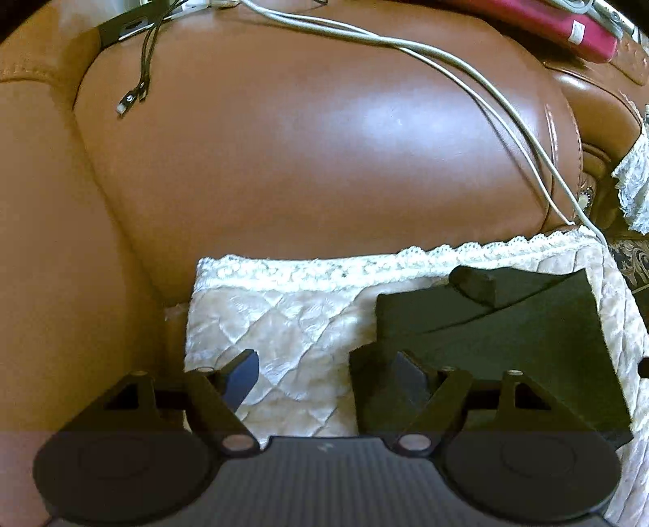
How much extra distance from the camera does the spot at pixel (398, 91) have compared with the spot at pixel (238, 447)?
15.0 cm

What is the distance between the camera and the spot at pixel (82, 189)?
17.6 cm

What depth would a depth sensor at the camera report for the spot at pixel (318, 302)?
22.9 cm

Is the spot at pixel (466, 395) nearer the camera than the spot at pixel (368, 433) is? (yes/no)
Yes

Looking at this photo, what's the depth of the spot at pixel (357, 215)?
23.3 cm

